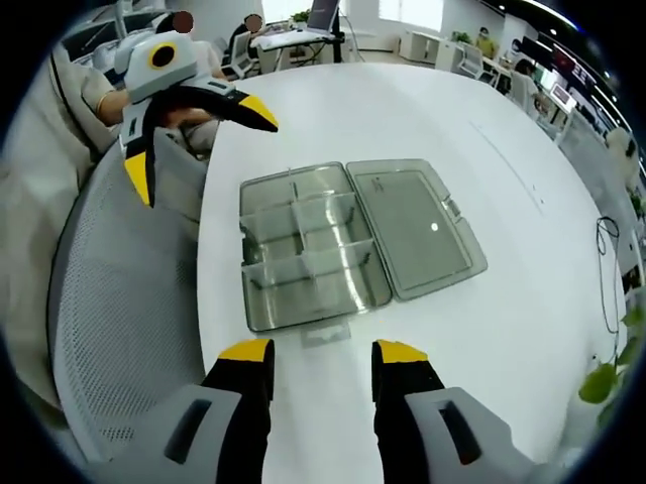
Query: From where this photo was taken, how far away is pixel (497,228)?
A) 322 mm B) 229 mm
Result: B)
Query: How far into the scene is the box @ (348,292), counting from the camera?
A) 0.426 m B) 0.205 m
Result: B)
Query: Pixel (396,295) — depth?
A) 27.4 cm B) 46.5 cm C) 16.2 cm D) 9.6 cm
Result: C)
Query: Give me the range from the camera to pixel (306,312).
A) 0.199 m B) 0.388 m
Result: A)
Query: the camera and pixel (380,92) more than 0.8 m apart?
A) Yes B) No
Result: B)
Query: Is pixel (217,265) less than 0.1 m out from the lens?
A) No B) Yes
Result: A)
